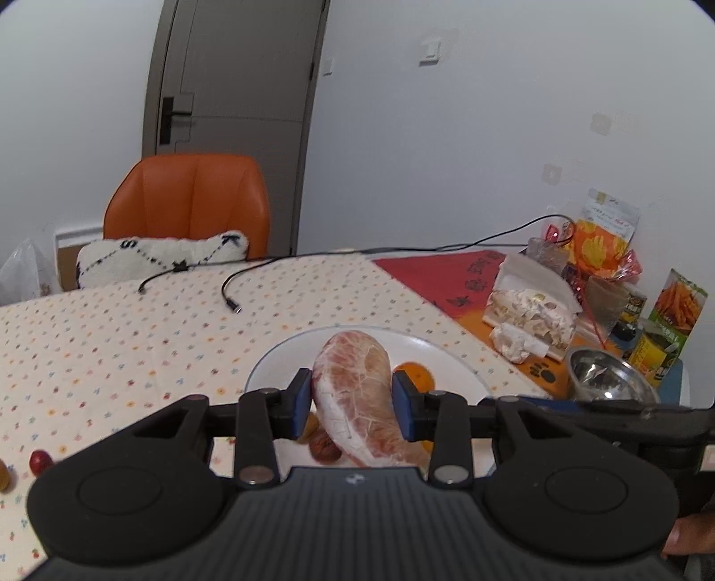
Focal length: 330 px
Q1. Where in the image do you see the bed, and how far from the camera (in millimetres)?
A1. I can't find the bed in this picture.

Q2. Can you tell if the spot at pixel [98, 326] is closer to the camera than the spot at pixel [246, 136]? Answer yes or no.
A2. yes

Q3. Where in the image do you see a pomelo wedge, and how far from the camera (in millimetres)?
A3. [358, 393], 140 mm

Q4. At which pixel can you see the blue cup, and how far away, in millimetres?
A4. This photo doesn't show any blue cup.

